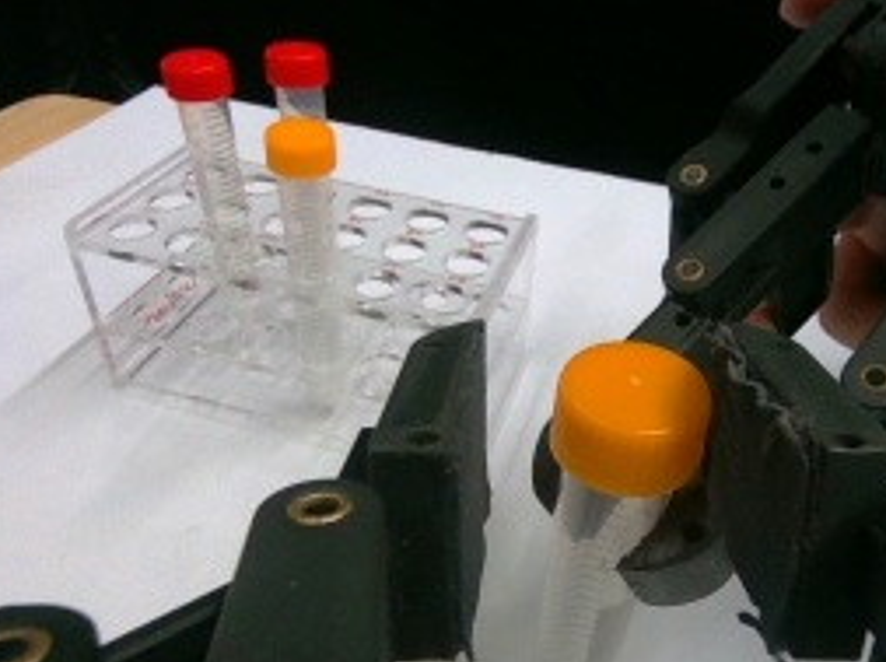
- In this frame rotated by 180 degrees, is the orange-capped tube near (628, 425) to the left or right of the orange cap near (299, 138)? Return JSON.
- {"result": "left"}
- If your eyes travel up the frame, which of the orange-capped tube or the orange cap near (299, 138) is the final one they meet? Return JSON.
- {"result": "the orange cap"}
- Interpolating halfway from the orange-capped tube toward the orange cap near (299, 138), is the new point to the left or right of where you started? Return JSON.
- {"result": "left"}
- In a depth map coloured red for near and blue for far, would the orange-capped tube be bluer than the orange cap near (299, 138)? Return JSON.
- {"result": "no"}
- With focus locked on the orange-capped tube, does the orange cap near (299, 138) sit in front of the focus or behind the focus? Return JSON.
- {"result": "behind the focus"}
